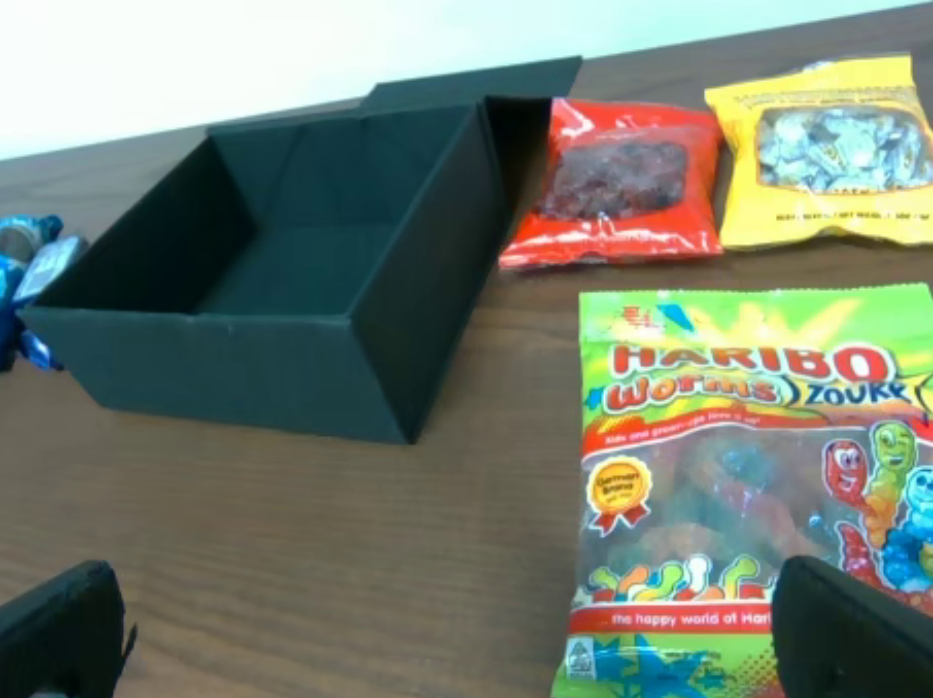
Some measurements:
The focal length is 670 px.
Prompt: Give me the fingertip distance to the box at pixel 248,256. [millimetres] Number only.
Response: 400

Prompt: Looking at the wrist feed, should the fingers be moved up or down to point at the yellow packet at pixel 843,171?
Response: up

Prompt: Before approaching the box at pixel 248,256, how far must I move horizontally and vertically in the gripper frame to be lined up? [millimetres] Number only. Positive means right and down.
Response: -132, +49

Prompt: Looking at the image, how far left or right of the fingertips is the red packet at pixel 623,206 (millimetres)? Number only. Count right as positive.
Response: +95

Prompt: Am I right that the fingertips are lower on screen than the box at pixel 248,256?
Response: yes

